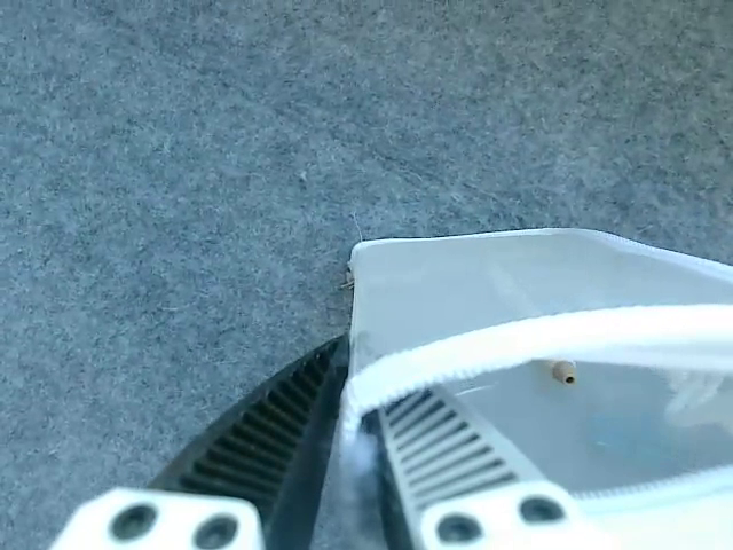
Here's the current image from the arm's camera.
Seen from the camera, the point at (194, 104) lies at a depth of 27.1cm.
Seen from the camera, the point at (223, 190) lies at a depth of 26.4cm.
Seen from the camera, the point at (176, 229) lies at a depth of 26.1cm.
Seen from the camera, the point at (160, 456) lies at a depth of 24.4cm.
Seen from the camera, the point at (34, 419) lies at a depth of 24.6cm.
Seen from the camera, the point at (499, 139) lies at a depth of 26.9cm.
